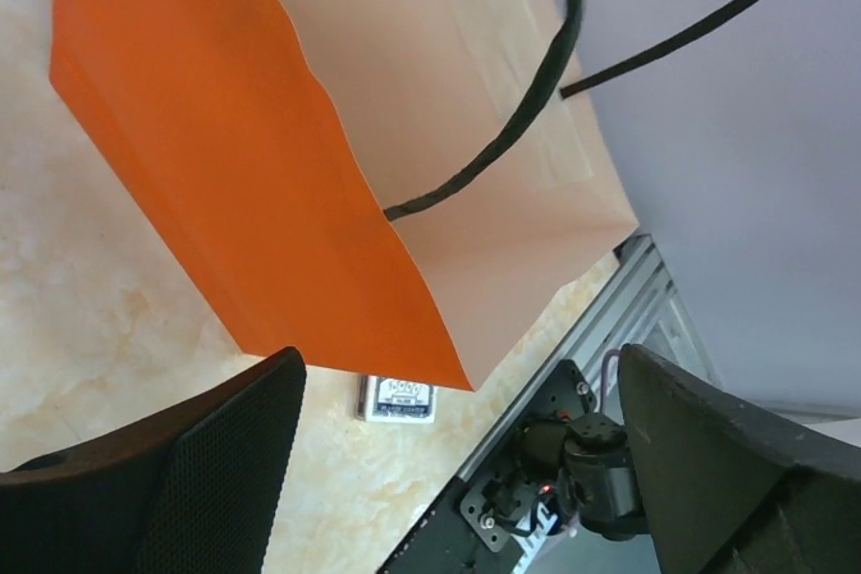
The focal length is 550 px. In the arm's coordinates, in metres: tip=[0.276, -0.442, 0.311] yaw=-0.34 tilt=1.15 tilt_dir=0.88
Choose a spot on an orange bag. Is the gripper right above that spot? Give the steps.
Orange bag: at (189, 88)
Spot straight below the gripper: (202, 366)
Offset right in the image ≈ -0.054 m
Offset up in the image ≈ 0.105 m
Image right, in the arm's axes = (cos(yaw), sin(yaw)) = (cos(-0.34), sin(-0.34)) = (0.943, -0.333)
Image up, in the arm's axes = (-sin(yaw), cos(yaw)) = (0.333, 0.943)
Move = offset right × image right + offset up × image up = -0.054 × (0.943, -0.333) + 0.105 × (0.333, 0.943) = (-0.016, 0.117) m
Goal = tip + move = (0.276, -0.442) + (-0.016, 0.117) = (0.260, -0.325) m
Length of the move = √((-0.016)² + 0.117²) = 0.118 m
Lined up (within 0.02 m)? 0.118 ≥ 0.02, so no
